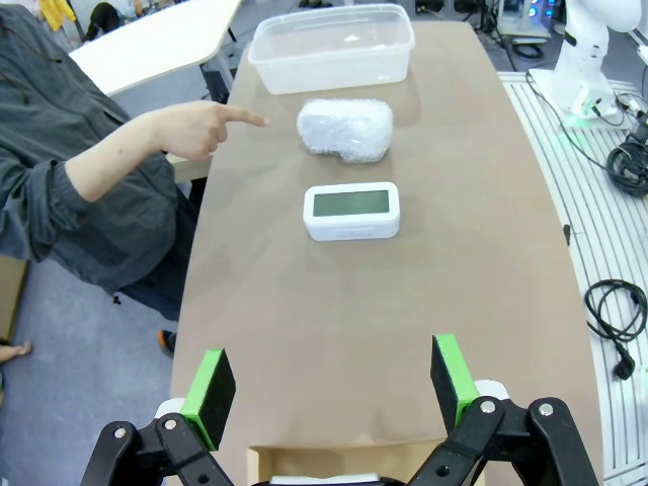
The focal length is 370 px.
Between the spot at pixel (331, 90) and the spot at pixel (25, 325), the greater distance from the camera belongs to the spot at pixel (25, 325).
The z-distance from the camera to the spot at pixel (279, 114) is twenty-eight inches.
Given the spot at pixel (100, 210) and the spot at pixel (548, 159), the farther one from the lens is the spot at pixel (548, 159).
